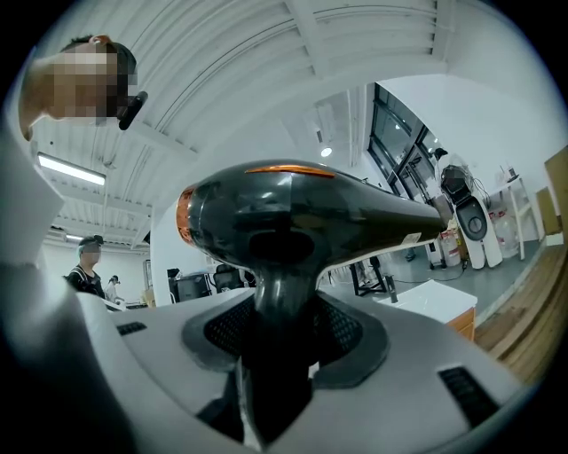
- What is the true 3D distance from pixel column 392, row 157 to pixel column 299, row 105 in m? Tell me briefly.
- approx 4.56 metres
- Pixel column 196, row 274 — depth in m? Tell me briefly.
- Roughly 2.02 metres.
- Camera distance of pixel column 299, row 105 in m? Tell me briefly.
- About 1.14 metres.
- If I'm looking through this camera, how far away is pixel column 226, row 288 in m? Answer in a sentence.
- Pixel column 226, row 288 sits about 2.22 metres away.
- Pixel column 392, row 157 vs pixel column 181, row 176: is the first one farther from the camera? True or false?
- True
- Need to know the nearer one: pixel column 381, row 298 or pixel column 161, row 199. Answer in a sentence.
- Pixel column 381, row 298 is the nearer one.
